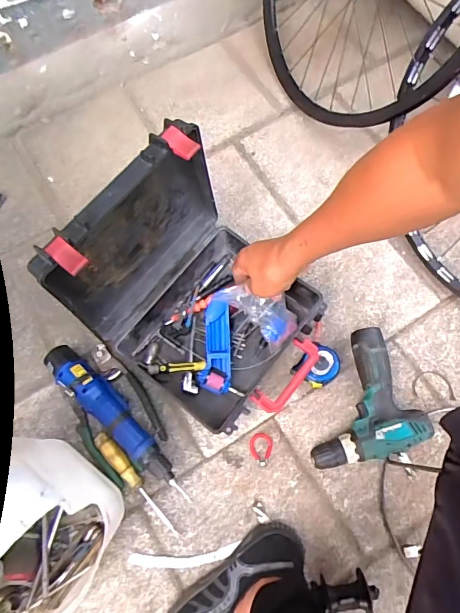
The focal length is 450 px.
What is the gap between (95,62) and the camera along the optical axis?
0.951m

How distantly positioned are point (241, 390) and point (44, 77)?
0.748 metres

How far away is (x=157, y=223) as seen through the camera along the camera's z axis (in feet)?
2.214

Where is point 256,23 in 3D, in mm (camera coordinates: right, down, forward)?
(59, -634, 1011)

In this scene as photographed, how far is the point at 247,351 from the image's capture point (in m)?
0.758

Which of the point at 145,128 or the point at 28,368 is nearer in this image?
the point at 28,368

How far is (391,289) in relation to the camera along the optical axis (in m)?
0.819

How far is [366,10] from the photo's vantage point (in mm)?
943

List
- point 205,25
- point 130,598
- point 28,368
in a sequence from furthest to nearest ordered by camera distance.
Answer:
point 205,25 > point 28,368 > point 130,598

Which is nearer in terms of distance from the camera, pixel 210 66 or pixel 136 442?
pixel 136 442

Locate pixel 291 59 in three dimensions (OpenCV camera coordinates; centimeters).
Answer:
(13.0, -52.4, 95.9)

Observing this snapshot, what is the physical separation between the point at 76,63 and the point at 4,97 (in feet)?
0.541

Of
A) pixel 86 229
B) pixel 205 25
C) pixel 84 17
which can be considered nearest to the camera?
pixel 86 229

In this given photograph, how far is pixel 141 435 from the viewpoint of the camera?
0.681 meters

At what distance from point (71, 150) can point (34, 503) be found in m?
0.694

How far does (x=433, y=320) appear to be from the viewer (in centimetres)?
79.7

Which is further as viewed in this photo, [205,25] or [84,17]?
[205,25]

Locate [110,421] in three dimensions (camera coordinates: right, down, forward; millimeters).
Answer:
(-183, 177, 693)

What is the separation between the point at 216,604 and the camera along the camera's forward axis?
595mm

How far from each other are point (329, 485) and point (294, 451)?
74 mm

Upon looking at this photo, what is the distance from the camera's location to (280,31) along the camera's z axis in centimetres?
94.9

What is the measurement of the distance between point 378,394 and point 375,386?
0.043 ft

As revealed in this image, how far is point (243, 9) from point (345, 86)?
30.9 cm
